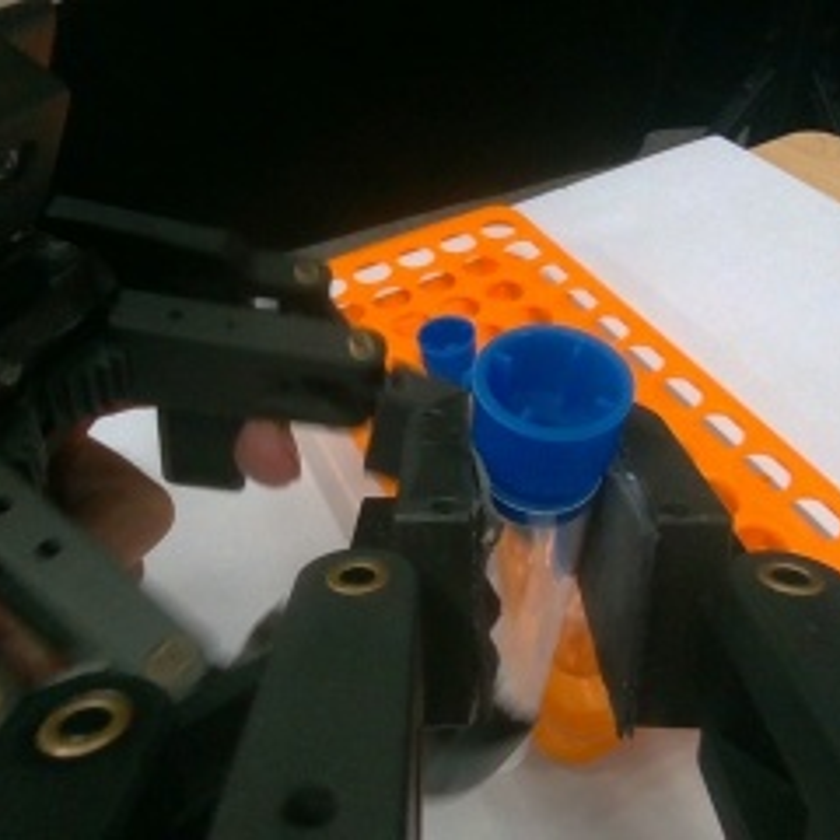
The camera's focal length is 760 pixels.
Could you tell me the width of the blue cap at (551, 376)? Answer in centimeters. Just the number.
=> 1.3
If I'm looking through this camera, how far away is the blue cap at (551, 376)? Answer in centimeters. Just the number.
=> 7.1
